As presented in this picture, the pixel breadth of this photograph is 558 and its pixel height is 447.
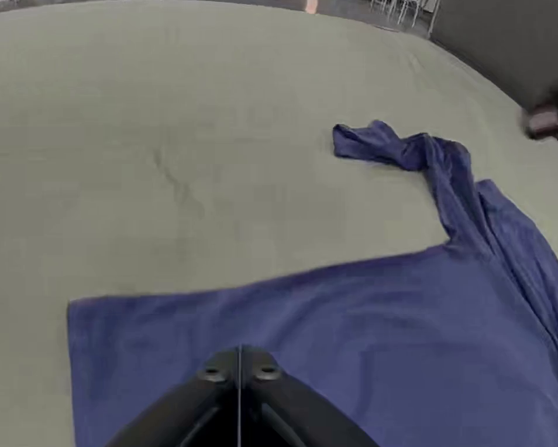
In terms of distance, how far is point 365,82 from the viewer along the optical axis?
656 mm

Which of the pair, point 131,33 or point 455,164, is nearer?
point 455,164

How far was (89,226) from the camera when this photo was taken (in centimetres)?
27.5

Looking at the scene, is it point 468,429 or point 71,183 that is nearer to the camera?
point 468,429

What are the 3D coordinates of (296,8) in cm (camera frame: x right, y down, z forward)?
(29.6, -273.1, 369.7)

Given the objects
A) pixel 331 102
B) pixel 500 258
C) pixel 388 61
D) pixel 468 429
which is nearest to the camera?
pixel 468 429

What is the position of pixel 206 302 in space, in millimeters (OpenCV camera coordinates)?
(-56, 62, 253)

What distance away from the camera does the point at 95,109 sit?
40.1cm

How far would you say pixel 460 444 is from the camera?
20.7cm

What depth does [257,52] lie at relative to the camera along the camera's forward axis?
652 millimetres

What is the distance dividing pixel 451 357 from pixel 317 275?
0.14m

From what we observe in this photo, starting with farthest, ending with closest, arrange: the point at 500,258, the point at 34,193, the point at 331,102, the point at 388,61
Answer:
the point at 388,61
the point at 331,102
the point at 500,258
the point at 34,193

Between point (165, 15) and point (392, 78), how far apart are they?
2.080 feet

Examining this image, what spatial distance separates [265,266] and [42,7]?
1183mm

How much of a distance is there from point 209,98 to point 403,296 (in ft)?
1.26

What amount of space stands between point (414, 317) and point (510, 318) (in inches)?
5.08

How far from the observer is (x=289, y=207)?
1.148ft

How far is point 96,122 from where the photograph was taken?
381 mm

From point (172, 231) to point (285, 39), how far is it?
2.194 ft

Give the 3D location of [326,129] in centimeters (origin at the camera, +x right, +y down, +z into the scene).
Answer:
(7.2, -13.8, 47.9)

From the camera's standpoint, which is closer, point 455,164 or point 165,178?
point 165,178

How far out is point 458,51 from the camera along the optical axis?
1.14 meters

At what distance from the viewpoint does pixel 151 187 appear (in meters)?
0.33
